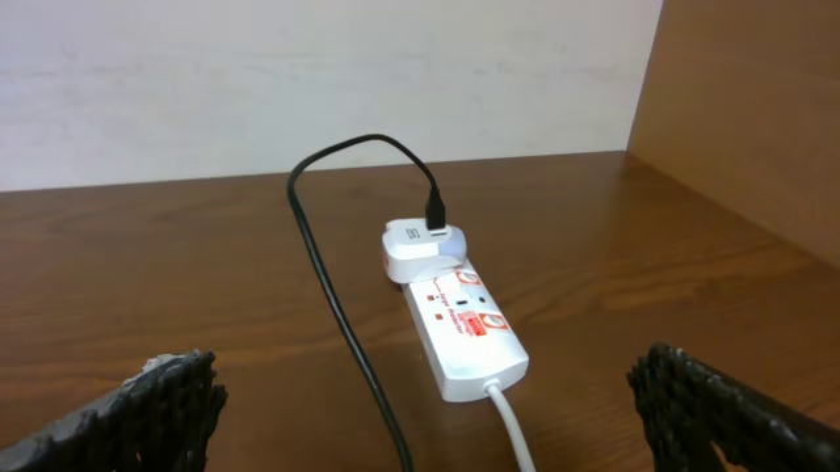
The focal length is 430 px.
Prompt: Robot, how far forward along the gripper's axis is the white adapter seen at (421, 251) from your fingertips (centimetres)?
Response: 24.0cm

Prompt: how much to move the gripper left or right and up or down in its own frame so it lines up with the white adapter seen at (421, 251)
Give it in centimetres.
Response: right 0.3cm, down 8.6cm

